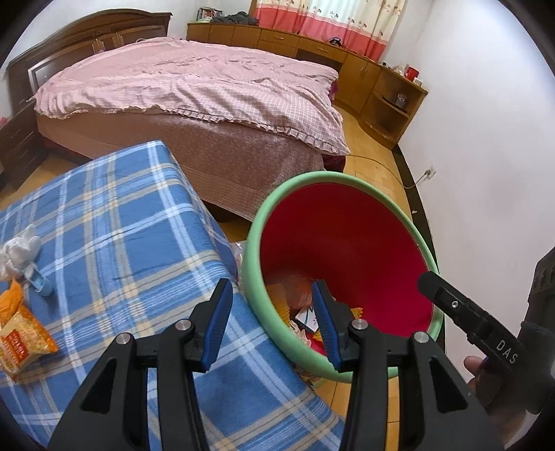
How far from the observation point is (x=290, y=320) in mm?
349

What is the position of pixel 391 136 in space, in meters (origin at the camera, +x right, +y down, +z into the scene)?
(1.265, -1.009, 1.899)

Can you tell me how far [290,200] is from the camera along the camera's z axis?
244 millimetres

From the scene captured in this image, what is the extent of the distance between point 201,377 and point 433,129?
6.436 ft

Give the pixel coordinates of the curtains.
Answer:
(332, 20)

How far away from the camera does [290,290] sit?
0.385m

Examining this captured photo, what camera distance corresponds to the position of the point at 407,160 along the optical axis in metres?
1.573

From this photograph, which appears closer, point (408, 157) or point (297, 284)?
point (297, 284)

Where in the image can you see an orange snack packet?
[23, 338]

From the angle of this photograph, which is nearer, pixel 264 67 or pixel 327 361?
pixel 327 361

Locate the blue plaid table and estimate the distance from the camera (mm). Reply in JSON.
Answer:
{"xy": [131, 226], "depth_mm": 189}

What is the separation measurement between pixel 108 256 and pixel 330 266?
352mm

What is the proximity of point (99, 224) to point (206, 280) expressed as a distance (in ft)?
0.474

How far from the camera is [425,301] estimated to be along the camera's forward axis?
0.688 ft

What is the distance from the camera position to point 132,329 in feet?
0.437

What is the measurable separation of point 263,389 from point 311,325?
0.807ft

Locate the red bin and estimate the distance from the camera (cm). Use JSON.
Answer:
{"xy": [347, 243], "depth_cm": 33.4}

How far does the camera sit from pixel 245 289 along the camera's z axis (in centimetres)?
18.1

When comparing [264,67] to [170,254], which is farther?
[264,67]

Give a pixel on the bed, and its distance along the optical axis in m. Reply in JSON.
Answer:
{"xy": [194, 90], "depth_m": 0.562}

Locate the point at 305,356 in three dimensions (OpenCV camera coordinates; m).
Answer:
(0.023, 0.095, 0.140)

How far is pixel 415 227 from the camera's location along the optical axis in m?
0.255
